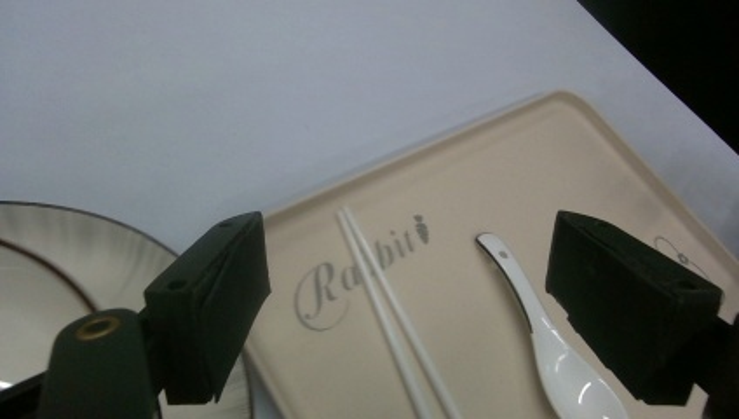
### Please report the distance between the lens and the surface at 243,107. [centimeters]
24.2 centimeters

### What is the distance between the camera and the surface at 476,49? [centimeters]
37.0 centimeters

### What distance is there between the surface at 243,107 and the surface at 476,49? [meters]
0.245 meters

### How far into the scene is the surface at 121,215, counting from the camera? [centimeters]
18.7 centimeters

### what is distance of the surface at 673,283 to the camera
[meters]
0.065 meters

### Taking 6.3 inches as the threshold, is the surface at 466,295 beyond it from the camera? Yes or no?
yes

